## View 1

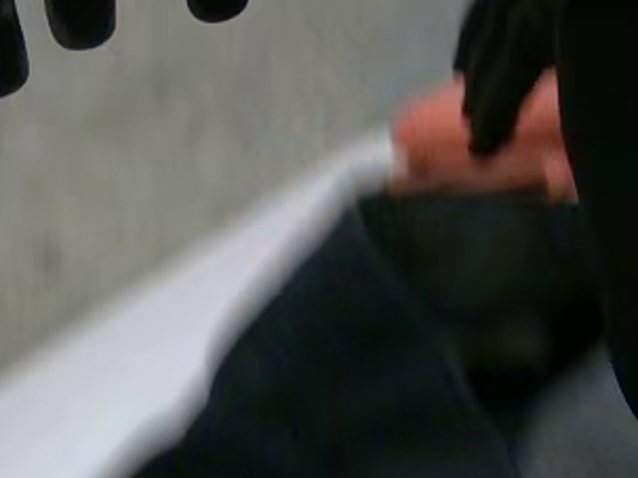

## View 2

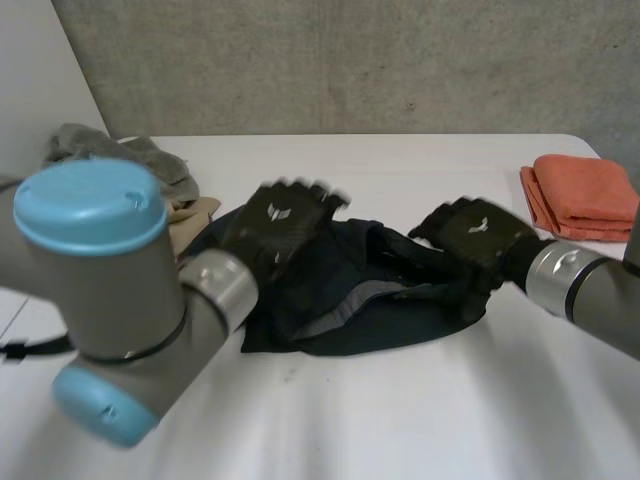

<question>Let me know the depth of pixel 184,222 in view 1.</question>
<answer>827 mm.</answer>
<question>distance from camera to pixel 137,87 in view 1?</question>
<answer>795 mm.</answer>
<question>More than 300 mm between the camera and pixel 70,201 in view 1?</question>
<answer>Yes.</answer>
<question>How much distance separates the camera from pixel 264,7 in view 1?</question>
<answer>905 mm.</answer>
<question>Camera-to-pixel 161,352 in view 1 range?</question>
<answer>606 mm.</answer>
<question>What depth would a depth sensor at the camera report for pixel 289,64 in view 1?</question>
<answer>929 mm.</answer>
